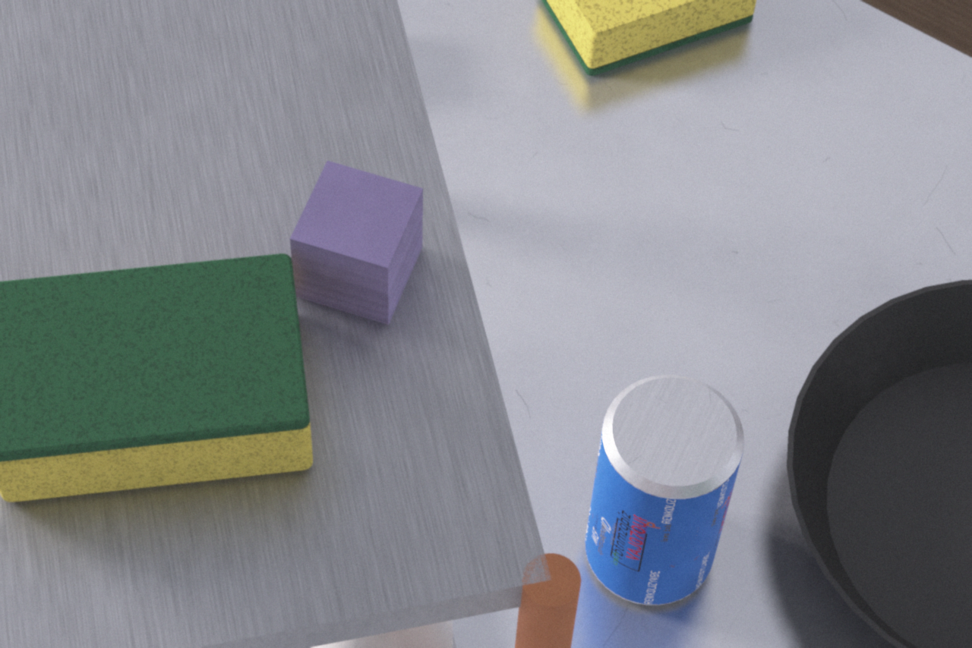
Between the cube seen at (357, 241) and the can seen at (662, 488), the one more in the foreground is the cube.
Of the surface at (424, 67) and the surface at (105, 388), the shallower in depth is the surface at (105, 388).
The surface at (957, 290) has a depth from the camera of 44.3 in.
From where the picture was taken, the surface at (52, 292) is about 28.3 in away.
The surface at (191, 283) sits 28.4 in from the camera.
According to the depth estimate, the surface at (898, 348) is 44.5 in from the camera.
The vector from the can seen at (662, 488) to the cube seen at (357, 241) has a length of 11.2 in.
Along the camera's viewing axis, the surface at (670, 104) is 48.9 in out.
